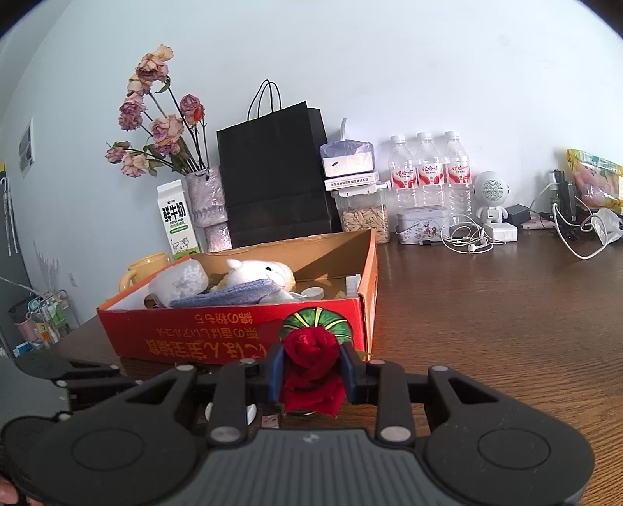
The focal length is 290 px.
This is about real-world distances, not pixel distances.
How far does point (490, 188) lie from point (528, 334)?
16.88 inches

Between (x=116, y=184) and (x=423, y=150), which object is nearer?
(x=423, y=150)

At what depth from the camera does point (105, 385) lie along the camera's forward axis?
0.485ft

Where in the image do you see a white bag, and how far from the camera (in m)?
(178, 281), 0.310 m

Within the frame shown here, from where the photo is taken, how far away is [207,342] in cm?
25.3

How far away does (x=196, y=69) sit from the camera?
64.5 cm

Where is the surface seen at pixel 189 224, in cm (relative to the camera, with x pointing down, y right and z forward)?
(-14.6, -31.3, 68.4)

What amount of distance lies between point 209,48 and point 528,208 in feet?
3.13

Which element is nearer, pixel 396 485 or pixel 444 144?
pixel 396 485

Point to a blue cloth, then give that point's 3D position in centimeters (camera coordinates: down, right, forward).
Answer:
(230, 297), at (1.4, -7.0, 24.0)

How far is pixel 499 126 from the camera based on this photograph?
49.8cm

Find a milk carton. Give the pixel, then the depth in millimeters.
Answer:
[177,222], 672 millimeters

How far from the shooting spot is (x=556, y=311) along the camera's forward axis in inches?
9.06

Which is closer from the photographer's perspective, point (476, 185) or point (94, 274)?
point (476, 185)

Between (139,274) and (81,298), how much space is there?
4.283 feet

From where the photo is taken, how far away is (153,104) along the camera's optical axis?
71.0cm

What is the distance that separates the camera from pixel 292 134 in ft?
1.84

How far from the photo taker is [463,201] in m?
0.56

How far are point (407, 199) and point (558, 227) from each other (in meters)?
0.36

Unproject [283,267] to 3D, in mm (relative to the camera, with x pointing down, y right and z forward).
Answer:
(-16, -33, 332)

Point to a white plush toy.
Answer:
(257, 274)

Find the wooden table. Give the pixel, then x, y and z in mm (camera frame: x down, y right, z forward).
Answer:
[487,318], at (39, 180, 258)

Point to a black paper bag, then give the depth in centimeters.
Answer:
(273,175), 61.1 centimeters
